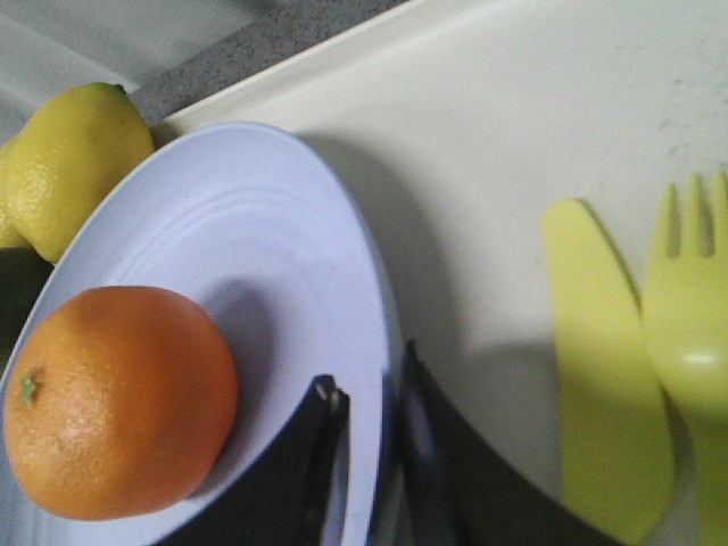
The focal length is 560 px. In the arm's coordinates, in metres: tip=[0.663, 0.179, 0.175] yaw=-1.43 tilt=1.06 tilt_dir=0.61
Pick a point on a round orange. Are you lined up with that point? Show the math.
Round orange: pixel (122, 395)
Where the gripper would land, going straight down: (374, 413)
Error right in the image ≈ -0.070 m
Error up in the image ≈ 0.015 m
Image right, in the arm's axes = (cos(yaw), sin(yaw)) = (cos(-1.43), sin(-1.43)) = (0.140, -0.990)
Image up, in the arm's axes = (-sin(yaw), cos(yaw)) = (0.990, 0.140)
Move = error right * image right + error up * image up = -0.070 * (0.140, -0.990) + 0.015 * (0.990, 0.140) = (0.005, 0.071) m
Goal = tip + move = (0.663, 0.179) + (0.005, 0.071) = (0.668, 0.250) m
Distance to move = sqrt(0.005^2 + 0.071^2) = 0.071 m
Lined up (within 0.02 m)? 0.071 >= 0.02, so no
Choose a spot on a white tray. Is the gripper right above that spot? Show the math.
White tray: pixel (461, 114)
Where the gripper would land, going straight down: (374, 413)
Error right in the image ≈ 0.015 m
Error up in the image ≈ 0.098 m
Image right, in the arm's axes = (cos(yaw), sin(yaw)) = (cos(-1.43), sin(-1.43)) = (0.140, -0.990)
Image up, in the arm's axes = (-sin(yaw), cos(yaw)) = (0.990, 0.140)
Move = error right * image right + error up * image up = 0.015 * (0.140, -0.990) + 0.098 * (0.990, 0.140) = (0.099, -0.001) m
Goal = tip + move = (0.663, 0.179) + (0.099, -0.001) = (0.762, 0.178) m
Distance to move = sqrt(0.099^2 + (-0.001)^2) = 0.099 m
Lined up (within 0.02 m)? 0.099 >= 0.02, so no
